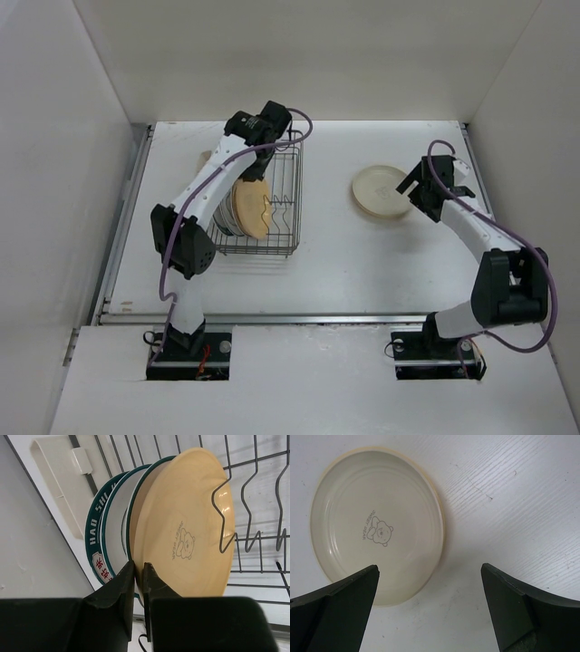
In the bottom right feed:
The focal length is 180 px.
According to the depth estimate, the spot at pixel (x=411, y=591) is 0.222 meters from the camera.
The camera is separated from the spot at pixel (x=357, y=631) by 0.108 meters.
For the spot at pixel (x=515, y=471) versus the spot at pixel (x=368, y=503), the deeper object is the spot at pixel (x=368, y=503).
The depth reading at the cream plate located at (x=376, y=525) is 0.232 meters.
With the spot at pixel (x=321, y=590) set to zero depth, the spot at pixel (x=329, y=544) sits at 0.159 meters.
